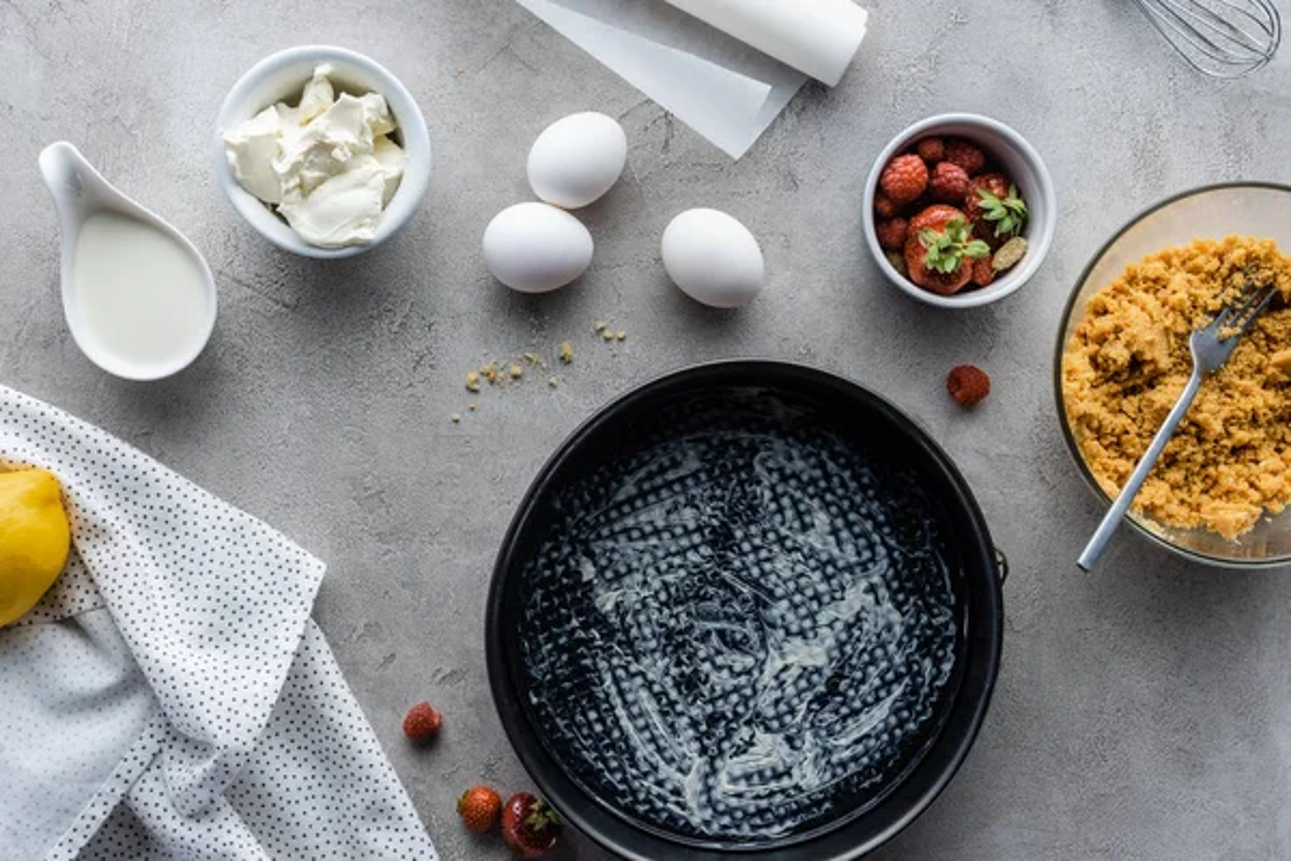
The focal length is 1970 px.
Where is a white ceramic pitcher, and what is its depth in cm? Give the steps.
Location: (125, 276)
Endpoints: (54, 145), (177, 371)
Apparent span = √((177 - 54)² + (371 - 145)²) = 257 px
Actual span ≈ 14.0 cm
Distance from the camera = focal length × actual span / apparent span = 1970 × 14.0 / 257 = 107.3 cm
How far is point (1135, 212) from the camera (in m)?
1.121
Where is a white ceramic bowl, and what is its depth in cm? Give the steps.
Location: (289, 89)
Endpoints: (233, 85), (424, 194)
Apparent span = √((424 - 233)² + (194 - 85)²) = 220 px
Actual span ≈ 11.7 cm
Distance from the camera = focal length × actual span / apparent span = 1970 × 11.7 / 220 = 104.8 cm
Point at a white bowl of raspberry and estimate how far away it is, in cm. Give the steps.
Location: (960, 212)
Endpoints: (930, 304), (988, 119)
Apparent span = √((988 - 930)² + (304 - 119)²) = 194 px
Actual span ≈ 10.5 cm
Distance from the camera = focal length × actual span / apparent span = 1970 × 10.5 / 194 = 106.6 cm
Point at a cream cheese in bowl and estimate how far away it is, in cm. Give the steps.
Location: (321, 162)
Endpoints: (237, 125), (392, 194)
Apparent span = √((392 - 237)² + (194 - 125)²) = 170 px
Actual span ≈ 8.9 cm
Distance from the camera = focal length × actual span / apparent span = 1970 × 8.9 / 170 = 103.1 cm
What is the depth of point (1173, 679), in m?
1.127
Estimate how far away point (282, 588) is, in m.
1.091
